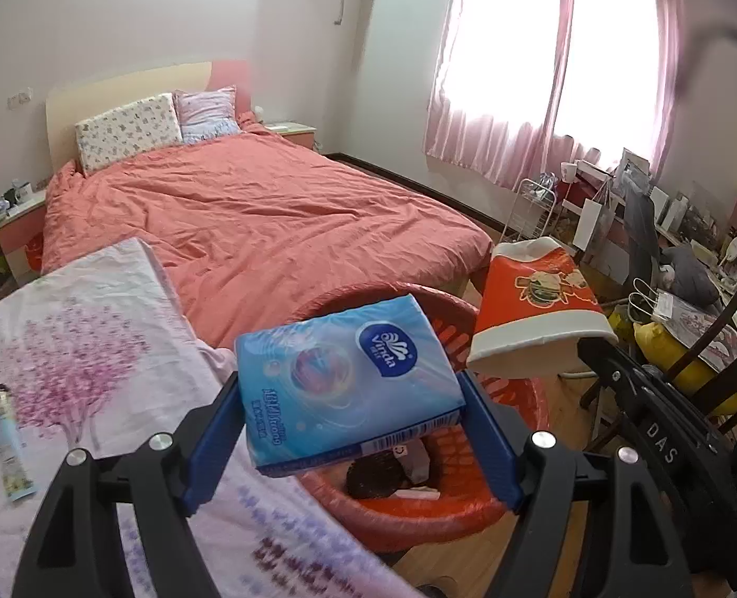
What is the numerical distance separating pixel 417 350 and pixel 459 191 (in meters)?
2.567

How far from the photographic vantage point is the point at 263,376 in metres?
0.101

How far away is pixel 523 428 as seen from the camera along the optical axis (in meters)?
0.079

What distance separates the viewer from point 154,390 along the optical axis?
0.678 feet

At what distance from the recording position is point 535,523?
47mm

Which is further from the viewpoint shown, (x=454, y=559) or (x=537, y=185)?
(x=537, y=185)

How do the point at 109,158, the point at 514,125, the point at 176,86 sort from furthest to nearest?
the point at 514,125 → the point at 176,86 → the point at 109,158

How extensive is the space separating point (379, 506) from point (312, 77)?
2990 mm

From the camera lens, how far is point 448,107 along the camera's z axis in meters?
2.072

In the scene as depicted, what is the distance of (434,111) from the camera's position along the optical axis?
2.162 m

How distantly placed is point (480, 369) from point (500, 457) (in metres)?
0.102

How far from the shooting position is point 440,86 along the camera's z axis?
2017 millimetres

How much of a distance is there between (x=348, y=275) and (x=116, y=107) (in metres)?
1.803

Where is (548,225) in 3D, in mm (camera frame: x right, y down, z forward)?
(1135, -455, 1767)

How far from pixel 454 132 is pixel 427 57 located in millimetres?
707

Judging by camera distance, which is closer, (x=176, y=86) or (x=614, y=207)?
(x=614, y=207)

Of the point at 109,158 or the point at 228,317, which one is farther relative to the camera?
the point at 109,158

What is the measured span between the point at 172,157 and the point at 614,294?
2.565m

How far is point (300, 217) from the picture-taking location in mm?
1002

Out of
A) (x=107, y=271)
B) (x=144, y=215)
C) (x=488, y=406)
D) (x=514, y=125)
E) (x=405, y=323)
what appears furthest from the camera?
(x=514, y=125)

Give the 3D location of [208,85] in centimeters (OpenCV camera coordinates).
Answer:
(-106.2, -144.5, 162.6)

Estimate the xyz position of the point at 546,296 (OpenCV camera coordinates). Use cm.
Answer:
(9.8, -0.1, 15.8)

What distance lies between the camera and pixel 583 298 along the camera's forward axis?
0.152 metres
